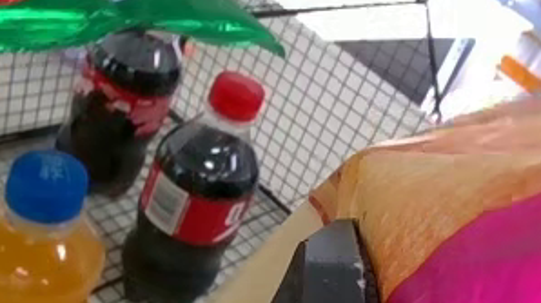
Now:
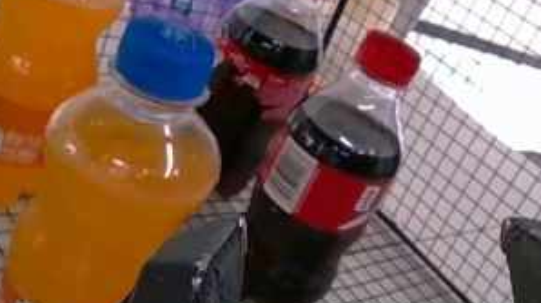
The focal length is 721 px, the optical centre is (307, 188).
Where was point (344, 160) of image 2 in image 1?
[210, 186]
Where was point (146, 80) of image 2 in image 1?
[33, 214]
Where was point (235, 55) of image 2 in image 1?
[103, 84]
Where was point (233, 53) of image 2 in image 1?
[101, 83]
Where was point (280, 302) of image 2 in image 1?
[175, 297]
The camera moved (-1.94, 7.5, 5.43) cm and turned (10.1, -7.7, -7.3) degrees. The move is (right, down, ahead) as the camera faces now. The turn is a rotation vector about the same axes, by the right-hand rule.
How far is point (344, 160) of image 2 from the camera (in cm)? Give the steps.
In image 1: (210, 186)
Lens distortion: small
With the camera's turn undone = (210, 186) rotated by (-10.1, 7.7, 7.3) degrees = (300, 307)
Parallax in y = 307 - 160 = 147 px
Pixels from centre = 307 - 188 = 119 px
Depth = (focal length × move down - pixels from centre × move ahead) / parallax = (721 × 7.5 - 119 × 5.43) / 147 = (5407.5 - 646.17) / 147 = 4761.33 / 147 = 32.4 cm
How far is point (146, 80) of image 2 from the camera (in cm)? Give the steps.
In image 1: (33, 214)
Lens distortion: small
With the camera's turn undone = (33, 214) rotated by (-10.1, 7.7, 7.3) degrees = (126, 311)
Parallax in y = 311 - 80 = 231 px
Pixels from centre = 311 - 188 = 123 px
Depth = (focal length × move down - pixels from centre × move ahead) / parallax = (721 × 7.5 - 123 × 5.43) / 231 = (5407.5 - 667.89) / 231 = 4739.61 / 231 = 20.5 cm
